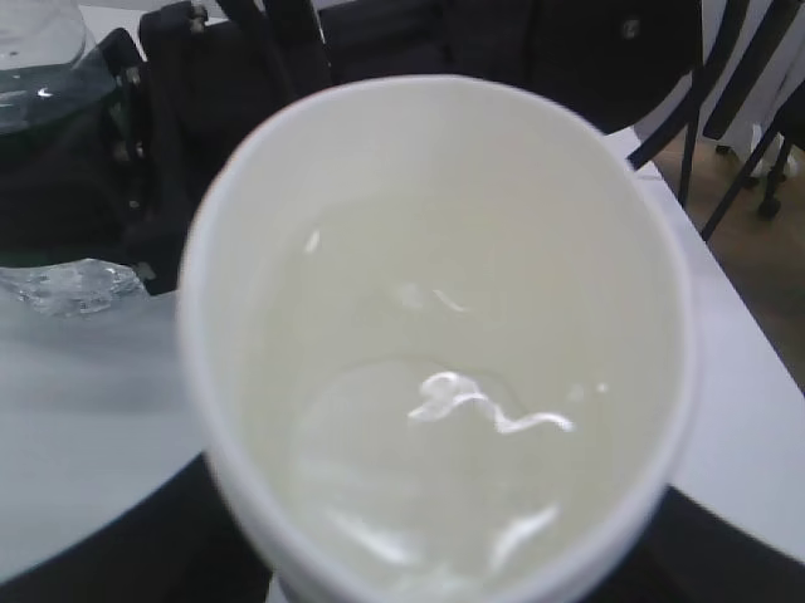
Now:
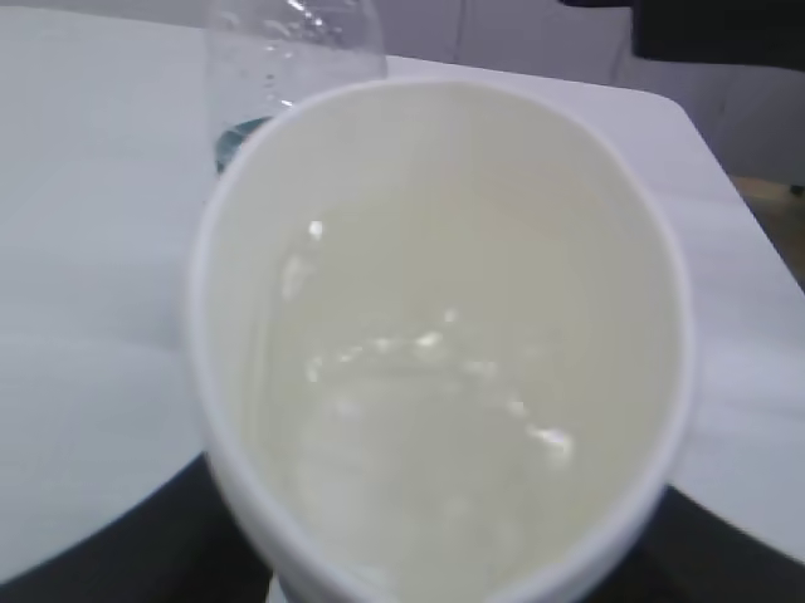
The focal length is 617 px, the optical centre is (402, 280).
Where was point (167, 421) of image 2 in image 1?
[40, 433]
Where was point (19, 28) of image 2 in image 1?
out of view
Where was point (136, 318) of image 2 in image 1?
[6, 323]
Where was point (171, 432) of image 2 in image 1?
[44, 444]
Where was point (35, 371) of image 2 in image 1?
out of view
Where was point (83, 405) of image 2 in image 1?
out of view
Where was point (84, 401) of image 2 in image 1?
out of view
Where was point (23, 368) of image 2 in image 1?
out of view
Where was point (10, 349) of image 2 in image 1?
out of view
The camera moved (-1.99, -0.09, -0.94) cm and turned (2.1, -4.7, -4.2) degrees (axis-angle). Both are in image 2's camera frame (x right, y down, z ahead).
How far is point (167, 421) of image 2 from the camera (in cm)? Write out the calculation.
Same point in image 1: (40, 433)
Lens distortion: small
With the camera's turn undone = (40, 433) rotated by (-2.1, 4.7, 4.2) degrees = (92, 426)
Shift in x = 92 - 167 = -75 px
Pixels from centre = 92 - 402 = -310 px
Depth = (focal length * move right - pixels from centre * move ahead) / shift = (617 * (-1.99) - (-310) * (-0.94)) / (-75) = (-1227.83 - 291.4) / (-75) = -1519.23 / (-75) = 20.3 cm
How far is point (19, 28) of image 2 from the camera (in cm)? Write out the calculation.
Same point in image 1: out of view, so can't triangulate
Estimated depth ≈ 46.1 cm
